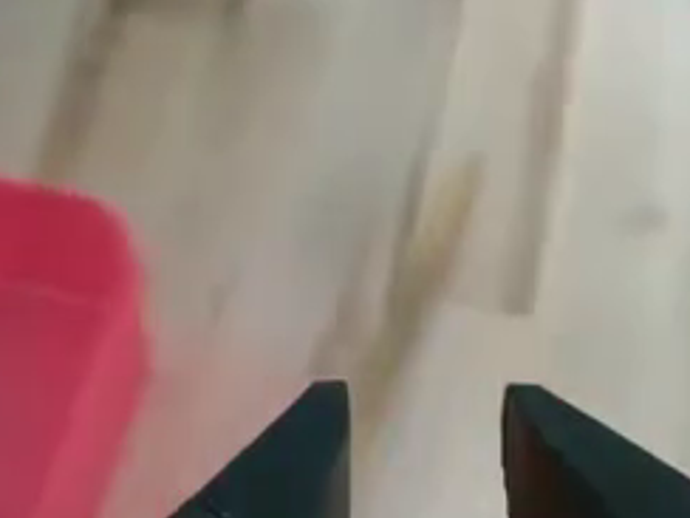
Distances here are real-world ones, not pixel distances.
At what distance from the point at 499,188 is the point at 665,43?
0.291ft

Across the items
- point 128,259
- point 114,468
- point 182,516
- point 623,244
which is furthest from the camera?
point 623,244

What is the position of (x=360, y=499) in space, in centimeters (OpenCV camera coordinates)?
(0.5, 7.2, 27.3)

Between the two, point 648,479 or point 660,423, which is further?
point 660,423

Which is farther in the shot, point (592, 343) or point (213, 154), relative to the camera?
point (213, 154)

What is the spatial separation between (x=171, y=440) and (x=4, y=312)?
0.231ft

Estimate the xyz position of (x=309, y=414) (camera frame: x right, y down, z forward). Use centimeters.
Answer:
(-0.4, 1.6, 9.6)

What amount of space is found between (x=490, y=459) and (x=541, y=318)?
0.049 meters

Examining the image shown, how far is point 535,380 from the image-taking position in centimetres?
28.7

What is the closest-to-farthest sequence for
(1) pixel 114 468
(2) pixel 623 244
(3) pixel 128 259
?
(3) pixel 128 259 < (1) pixel 114 468 < (2) pixel 623 244

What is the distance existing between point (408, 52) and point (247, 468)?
0.901ft

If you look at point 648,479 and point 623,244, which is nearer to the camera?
point 648,479

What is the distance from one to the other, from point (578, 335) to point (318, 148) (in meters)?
0.108

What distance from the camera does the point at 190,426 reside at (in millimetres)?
282

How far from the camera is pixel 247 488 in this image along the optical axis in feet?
0.249

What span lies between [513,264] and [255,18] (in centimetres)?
13.4

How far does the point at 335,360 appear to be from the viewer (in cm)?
29.0

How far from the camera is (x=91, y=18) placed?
0.343 meters

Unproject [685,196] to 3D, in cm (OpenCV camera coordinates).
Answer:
(11.6, -2.1, 31.2)

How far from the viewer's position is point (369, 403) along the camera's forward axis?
285mm

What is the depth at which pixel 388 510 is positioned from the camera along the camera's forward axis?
272 mm

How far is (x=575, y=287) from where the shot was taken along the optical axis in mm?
299

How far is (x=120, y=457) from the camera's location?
278 mm
